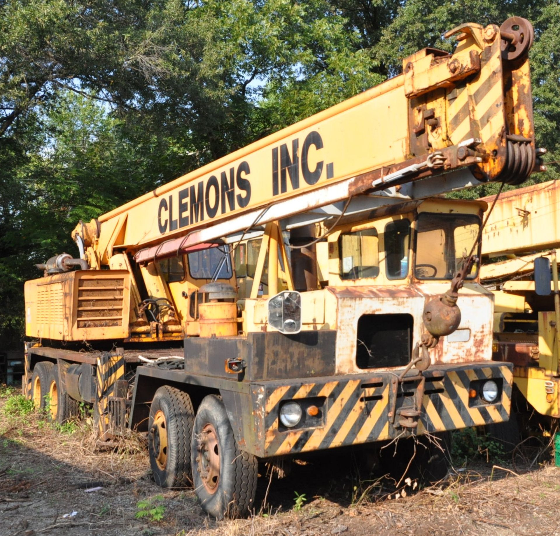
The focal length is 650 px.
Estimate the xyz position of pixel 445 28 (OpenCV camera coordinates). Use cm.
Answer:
(491, -711, 1939)

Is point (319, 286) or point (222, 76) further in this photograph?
point (222, 76)

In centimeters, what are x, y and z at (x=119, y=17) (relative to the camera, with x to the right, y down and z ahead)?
(-369, -577, 1502)

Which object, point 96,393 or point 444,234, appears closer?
point 444,234

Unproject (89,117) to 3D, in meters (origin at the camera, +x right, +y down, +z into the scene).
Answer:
(-10.22, -8.08, 34.94)

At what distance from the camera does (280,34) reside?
19.5 meters

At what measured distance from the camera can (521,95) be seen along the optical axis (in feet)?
13.8

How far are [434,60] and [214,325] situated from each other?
278 cm

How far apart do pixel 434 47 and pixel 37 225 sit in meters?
13.0

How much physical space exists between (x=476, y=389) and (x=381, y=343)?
90 centimetres

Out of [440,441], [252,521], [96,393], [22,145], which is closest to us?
[252,521]

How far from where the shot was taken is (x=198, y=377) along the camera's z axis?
17.9ft

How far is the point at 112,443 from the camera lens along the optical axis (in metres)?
7.53

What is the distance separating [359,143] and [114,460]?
14.9 feet

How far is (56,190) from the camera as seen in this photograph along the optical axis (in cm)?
1603

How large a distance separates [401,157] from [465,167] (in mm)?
462

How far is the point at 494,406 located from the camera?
5383mm

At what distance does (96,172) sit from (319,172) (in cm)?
1323

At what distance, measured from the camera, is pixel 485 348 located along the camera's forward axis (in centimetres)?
556

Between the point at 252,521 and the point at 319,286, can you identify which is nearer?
the point at 252,521

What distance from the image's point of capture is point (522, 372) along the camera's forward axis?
22.4ft

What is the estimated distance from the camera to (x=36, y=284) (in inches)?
412

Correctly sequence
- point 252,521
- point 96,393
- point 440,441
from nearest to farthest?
point 252,521 < point 440,441 < point 96,393
